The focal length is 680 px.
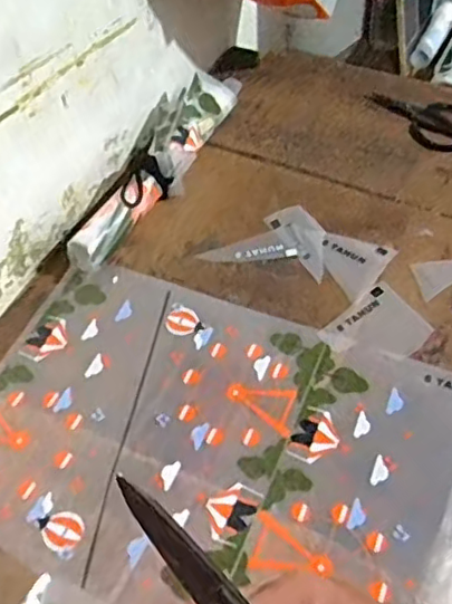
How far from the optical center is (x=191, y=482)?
778mm

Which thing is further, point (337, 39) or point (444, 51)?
point (337, 39)

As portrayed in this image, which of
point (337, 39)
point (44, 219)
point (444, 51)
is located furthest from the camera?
point (337, 39)

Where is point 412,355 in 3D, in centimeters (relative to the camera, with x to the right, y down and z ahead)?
(23.1, 6.6, 84.1)

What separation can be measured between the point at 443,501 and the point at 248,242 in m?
0.422

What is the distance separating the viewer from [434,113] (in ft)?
3.503

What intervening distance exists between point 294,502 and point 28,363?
376mm

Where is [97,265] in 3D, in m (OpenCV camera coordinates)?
(-0.175, -0.052, 0.942)

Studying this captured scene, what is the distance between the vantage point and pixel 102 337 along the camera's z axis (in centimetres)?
90.2

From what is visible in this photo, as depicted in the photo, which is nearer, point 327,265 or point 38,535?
point 38,535

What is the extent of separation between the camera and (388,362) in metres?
0.839

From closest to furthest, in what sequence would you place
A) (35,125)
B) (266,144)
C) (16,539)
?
(16,539), (35,125), (266,144)

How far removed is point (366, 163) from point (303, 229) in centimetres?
15.6

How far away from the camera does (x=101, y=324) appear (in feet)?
2.991

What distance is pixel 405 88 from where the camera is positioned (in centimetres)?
115.6

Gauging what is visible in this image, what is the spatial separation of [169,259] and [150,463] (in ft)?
0.969

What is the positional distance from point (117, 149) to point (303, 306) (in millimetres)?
394

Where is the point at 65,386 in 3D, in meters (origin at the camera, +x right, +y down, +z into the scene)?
(-0.195, 0.102, 0.859)

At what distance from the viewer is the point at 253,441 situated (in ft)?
2.614

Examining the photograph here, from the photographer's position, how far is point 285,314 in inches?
34.98

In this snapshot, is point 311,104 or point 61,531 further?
point 311,104

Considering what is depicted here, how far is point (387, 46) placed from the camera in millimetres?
1291

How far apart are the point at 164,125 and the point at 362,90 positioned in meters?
0.353
